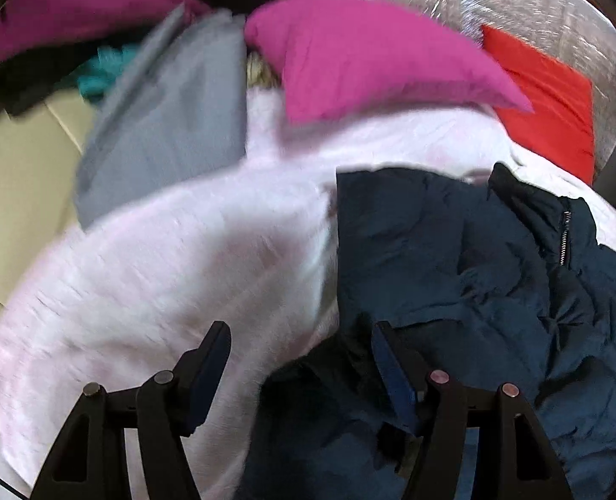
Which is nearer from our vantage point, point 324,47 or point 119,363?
point 119,363

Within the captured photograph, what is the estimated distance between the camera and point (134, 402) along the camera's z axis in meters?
0.06

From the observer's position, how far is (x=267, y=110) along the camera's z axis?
0.35 meters

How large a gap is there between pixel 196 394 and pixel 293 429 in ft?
0.23

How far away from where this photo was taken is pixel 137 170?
268mm

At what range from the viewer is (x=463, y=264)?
0.456 ft

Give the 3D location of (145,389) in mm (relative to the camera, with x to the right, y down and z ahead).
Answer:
(-50, 43, 61)

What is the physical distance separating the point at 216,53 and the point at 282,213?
29.4 centimetres

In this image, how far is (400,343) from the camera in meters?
0.09

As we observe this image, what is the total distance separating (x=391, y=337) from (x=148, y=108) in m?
0.38

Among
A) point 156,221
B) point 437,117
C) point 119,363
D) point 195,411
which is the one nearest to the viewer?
point 195,411

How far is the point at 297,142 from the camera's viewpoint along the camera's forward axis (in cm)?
33.5

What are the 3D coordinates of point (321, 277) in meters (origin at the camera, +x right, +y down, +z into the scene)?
(0.010, 0.020, 0.192)

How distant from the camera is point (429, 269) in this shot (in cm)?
13.7

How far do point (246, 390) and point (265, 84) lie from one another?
15.09 inches

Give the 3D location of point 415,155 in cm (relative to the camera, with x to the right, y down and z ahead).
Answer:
(14.5, -12.7, 31.7)

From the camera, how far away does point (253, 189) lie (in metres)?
0.28

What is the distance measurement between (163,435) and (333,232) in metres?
0.19

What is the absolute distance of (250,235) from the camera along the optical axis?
0.745 feet

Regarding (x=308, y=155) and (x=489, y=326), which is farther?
(x=308, y=155)

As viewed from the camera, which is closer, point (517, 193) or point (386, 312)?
point (386, 312)

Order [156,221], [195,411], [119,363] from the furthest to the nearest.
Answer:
[156,221] → [119,363] → [195,411]

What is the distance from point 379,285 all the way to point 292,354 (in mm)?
71
